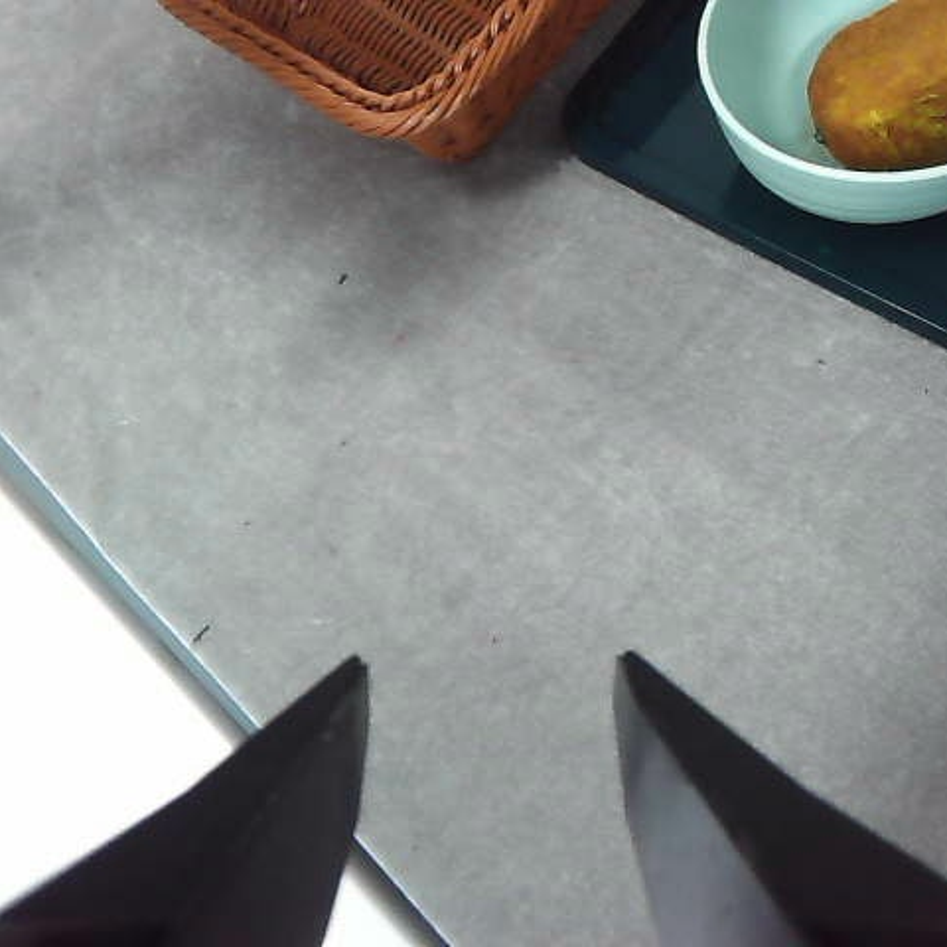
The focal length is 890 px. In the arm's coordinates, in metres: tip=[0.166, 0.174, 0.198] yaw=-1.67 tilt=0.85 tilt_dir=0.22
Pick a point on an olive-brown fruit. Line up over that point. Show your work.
Olive-brown fruit: at (930, 81)
Where the gripper would land: (677, 791)
Error right in the image ≈ 0.102 m
Error up in the image ≈ 0.203 m
Image right, in the arm's axes = (cos(yaw), sin(yaw)) = (cos(-1.67), sin(-1.67)) = (-0.099, -0.995)
Image up, in the arm's axes = (-sin(yaw), cos(yaw)) = (0.995, -0.099)
Move = error right × image right + error up × image up = 0.102 × (-0.099, -0.995) + 0.203 × (0.995, -0.099) = (0.192, -0.122) m
Target = tip + move = (0.166, 0.174) + (0.192, -0.122) = (0.358, 0.052) m
Distance to move = √(0.192² + (-0.122)²) = 0.227 m
Already lined up (within 0.02 m)? 0.227 ≥ 0.02, so no
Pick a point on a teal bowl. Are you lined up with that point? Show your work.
Teal bowl: at (825, 188)
Where the gripper would land: (677, 791)
Error right in the image ≈ 0.067 m
Error up in the image ≈ 0.169 m
Image right, in the arm's axes = (cos(yaw), sin(yaw)) = (cos(-1.67), sin(-1.67)) = (-0.099, -0.995)
Image up, in the arm's axes = (-sin(yaw), cos(yaw)) = (0.995, -0.099)
Move = error right × image right + error up × image up = 0.067 × (-0.099, -0.995) + 0.169 × (0.995, -0.099) = (0.162, -0.083) m
Target = tip + move = (0.166, 0.174) + (0.162, -0.083) = (0.328, 0.091) m
Distance to move = √(0.162² + (-0.083)²) = 0.182 m
Lined up (within 0.02 m)? 0.182 ≥ 0.02, so no
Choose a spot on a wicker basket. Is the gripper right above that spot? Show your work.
Wicker basket: at (411, 62)
Where the gripper would land: (677, 791)
Error right in the image ≈ -0.090 m
Error up in the image ≈ 0.313 m
Image right, in the arm's axes = (cos(yaw), sin(yaw)) = (cos(-1.67), sin(-1.67)) = (-0.099, -0.995)
Image up, in the arm's axes = (-sin(yaw), cos(yaw)) = (0.995, -0.099)
Move = error right × image right + error up × image up = -0.090 × (-0.099, -0.995) + 0.313 × (0.995, -0.099) = (0.320, 0.059) m
Target = tip + move = (0.166, 0.174) + (0.320, 0.059) = (0.486, 0.233) m
Distance to move = √(0.320² + 0.059²) = 0.325 m
Lined up (within 0.02 m)? 0.325 ≥ 0.02, so no
